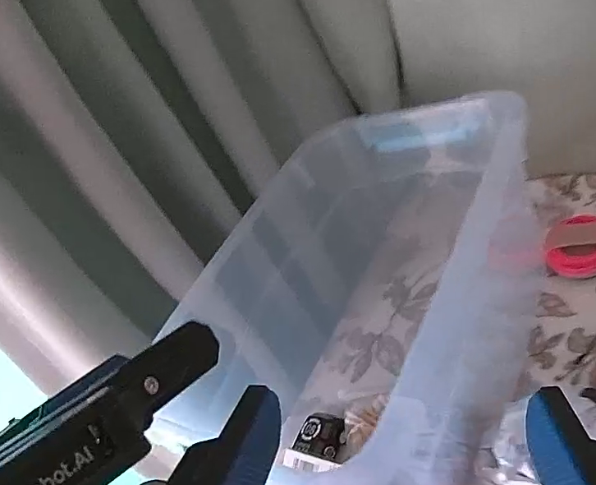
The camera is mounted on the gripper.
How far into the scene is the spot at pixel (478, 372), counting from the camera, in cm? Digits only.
27.5
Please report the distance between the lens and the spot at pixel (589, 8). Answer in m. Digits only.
0.312
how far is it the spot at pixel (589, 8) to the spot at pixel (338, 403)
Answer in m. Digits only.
0.392
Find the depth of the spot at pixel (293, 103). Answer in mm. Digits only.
504
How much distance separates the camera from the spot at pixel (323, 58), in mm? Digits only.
494
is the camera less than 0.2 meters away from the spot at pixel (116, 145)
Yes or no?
No.
